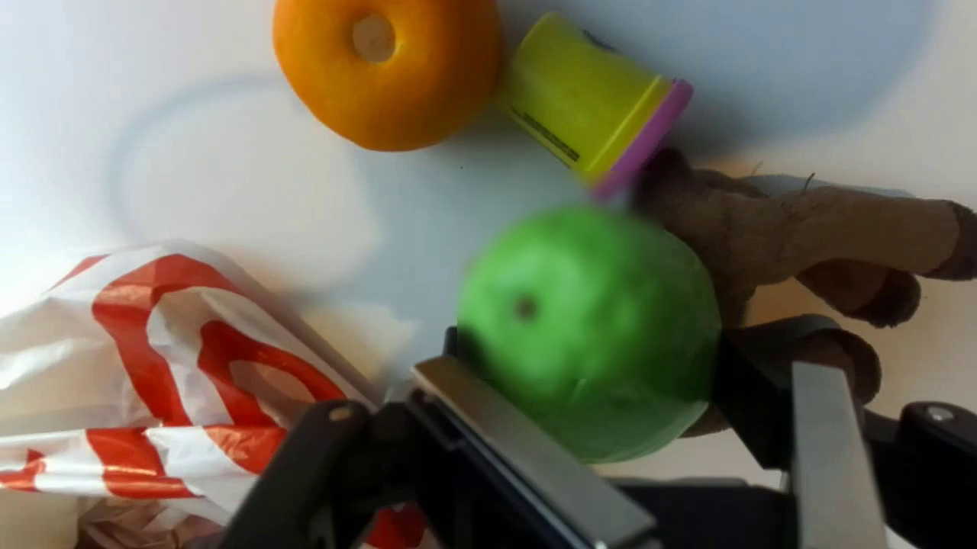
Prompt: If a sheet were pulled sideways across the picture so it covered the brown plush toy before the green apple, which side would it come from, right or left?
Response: right

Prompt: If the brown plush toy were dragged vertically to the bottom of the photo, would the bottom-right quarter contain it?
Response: yes

